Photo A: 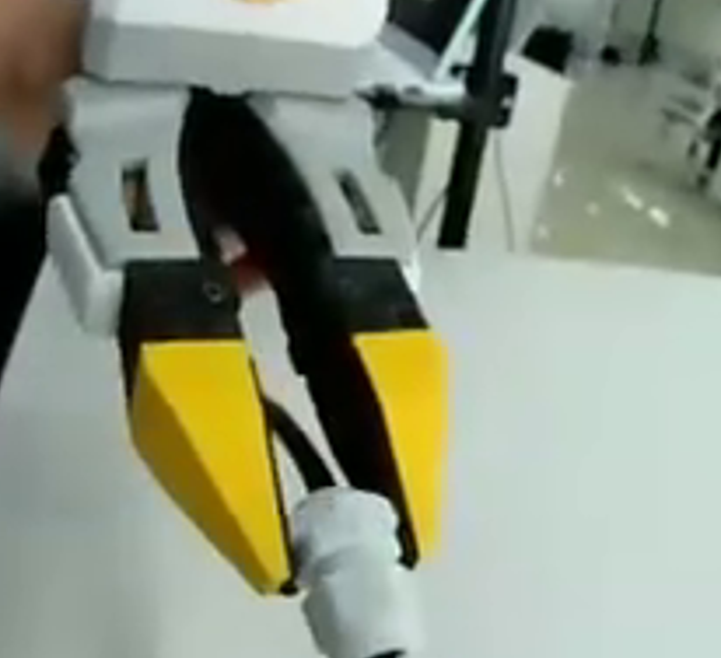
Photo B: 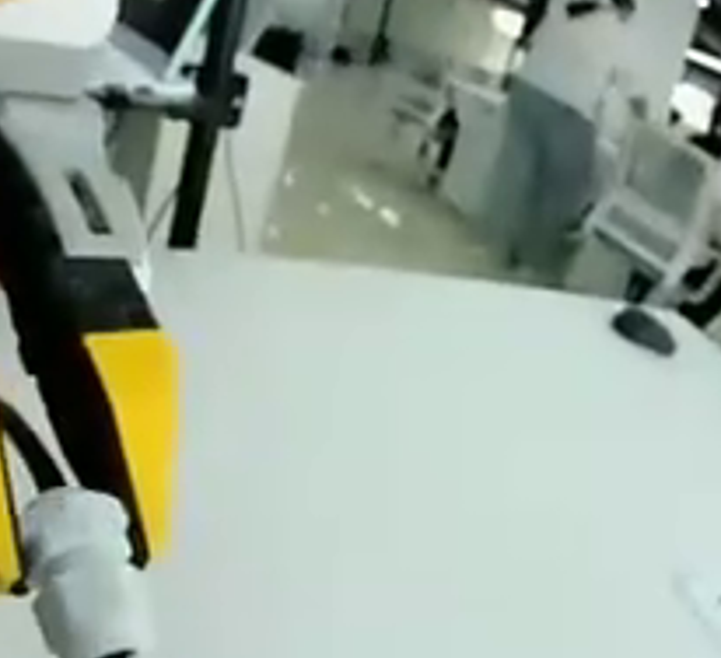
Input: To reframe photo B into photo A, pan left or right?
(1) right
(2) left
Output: (2) left
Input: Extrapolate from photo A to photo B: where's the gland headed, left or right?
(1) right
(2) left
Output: (2) left
